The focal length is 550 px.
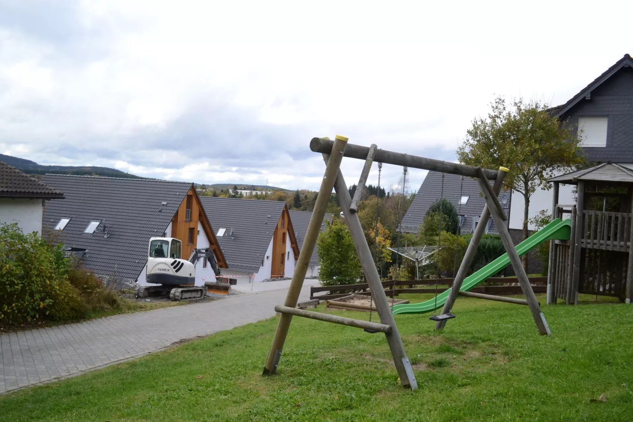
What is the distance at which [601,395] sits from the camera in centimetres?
532

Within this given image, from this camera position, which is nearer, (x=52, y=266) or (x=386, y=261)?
(x=52, y=266)

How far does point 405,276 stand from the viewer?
1015 inches

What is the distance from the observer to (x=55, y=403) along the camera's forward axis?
663 cm

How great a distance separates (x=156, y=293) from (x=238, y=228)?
2439 cm

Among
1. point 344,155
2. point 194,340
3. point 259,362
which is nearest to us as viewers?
point 344,155

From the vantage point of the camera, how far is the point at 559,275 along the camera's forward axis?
14.6 m

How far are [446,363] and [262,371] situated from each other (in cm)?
237

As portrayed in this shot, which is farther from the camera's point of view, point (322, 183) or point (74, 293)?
point (74, 293)

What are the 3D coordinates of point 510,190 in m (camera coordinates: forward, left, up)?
(24.18, -8.61, 0.91)

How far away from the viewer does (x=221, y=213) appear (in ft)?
157

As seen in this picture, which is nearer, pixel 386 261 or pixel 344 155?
pixel 344 155

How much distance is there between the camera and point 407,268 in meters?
29.0

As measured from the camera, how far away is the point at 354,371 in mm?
6792

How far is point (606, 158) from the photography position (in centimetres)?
2219

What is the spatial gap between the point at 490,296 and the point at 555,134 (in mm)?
12719

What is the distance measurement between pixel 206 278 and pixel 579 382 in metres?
32.3

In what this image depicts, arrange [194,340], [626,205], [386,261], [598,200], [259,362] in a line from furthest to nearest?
[386,261]
[598,200]
[626,205]
[194,340]
[259,362]

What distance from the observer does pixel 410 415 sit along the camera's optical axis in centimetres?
513

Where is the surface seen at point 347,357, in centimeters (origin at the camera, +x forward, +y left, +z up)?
(753, -43, -203)

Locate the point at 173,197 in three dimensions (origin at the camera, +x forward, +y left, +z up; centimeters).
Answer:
(3065, 800, 77)

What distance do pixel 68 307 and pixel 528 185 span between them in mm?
16710

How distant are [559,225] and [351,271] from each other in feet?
36.9
